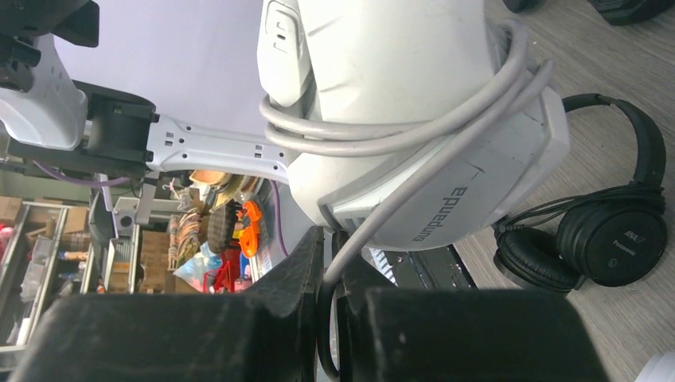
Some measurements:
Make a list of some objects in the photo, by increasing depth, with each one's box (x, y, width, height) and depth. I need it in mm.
1. black headphones: [493, 94, 174, 200]; 253 mm
2. orange plastic tool: [238, 201, 24, 58]; 915 mm
3. red plastic object: [202, 241, 39, 53]; 3037 mm
4. clear plastic bag: [174, 243, 48, 49]; 3075 mm
5. cardboard box: [26, 207, 34, 18]; 3171 mm
6. cardboard box: [60, 232, 31, 19]; 3267 mm
7. cardboard box: [62, 206, 26, 28]; 3302 mm
8. cardboard box: [111, 262, 20, 13]; 3467 mm

